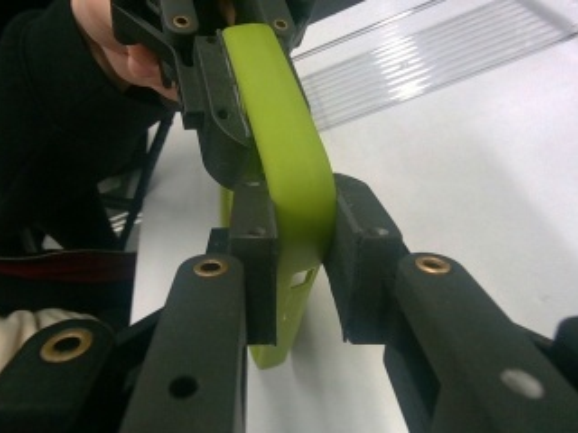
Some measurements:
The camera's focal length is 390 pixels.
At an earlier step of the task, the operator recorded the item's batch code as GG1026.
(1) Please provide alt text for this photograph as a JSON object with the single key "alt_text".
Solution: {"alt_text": "A lime green object with rounded edges between dark gripper jaws above a white surface, with a person's hand at the upper left."}
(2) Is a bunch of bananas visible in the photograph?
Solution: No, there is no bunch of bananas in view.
(3) From the camera's viewpoint, is point [412, 390] closer in than point [385, 80]?
Solution: Yes.
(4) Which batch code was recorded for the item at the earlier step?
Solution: GG1026
(5) Check whether point [492, 147] lies at a greater depth than the point at [432, 62].
Solution: No.
(6) Checking: how far is point [412, 390] from the point at [432, 62] (millimetres)? Just the number.
Solution: 339
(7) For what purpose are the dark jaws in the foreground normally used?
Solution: Gripping and holding objects
